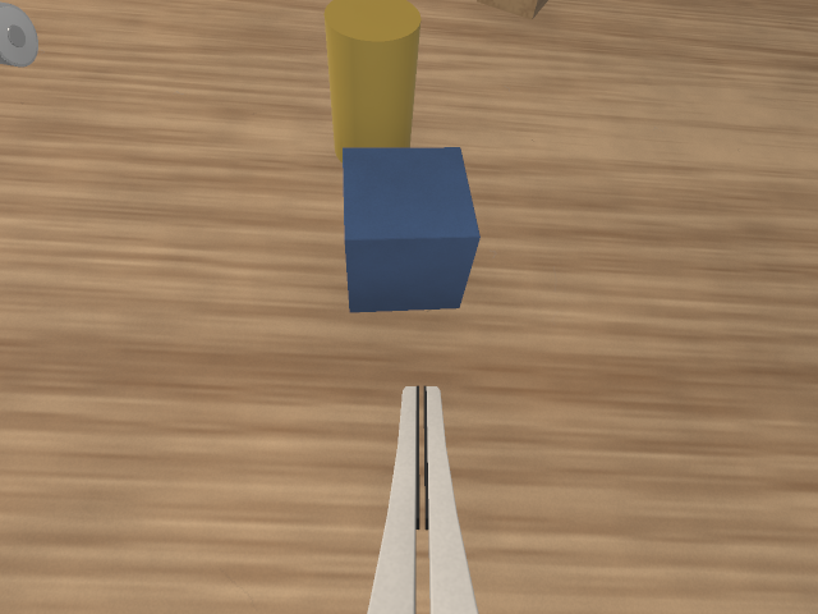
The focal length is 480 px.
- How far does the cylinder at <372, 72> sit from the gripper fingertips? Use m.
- 0.159 m.
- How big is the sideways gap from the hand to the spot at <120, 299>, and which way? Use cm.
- Around 13.1 cm left.
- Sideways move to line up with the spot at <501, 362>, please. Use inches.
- About 1.4 in right.
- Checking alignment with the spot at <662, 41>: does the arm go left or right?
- Right, I think.
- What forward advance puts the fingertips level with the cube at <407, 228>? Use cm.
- About 7.7 cm, forward only.
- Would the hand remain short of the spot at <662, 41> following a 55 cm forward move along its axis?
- No.
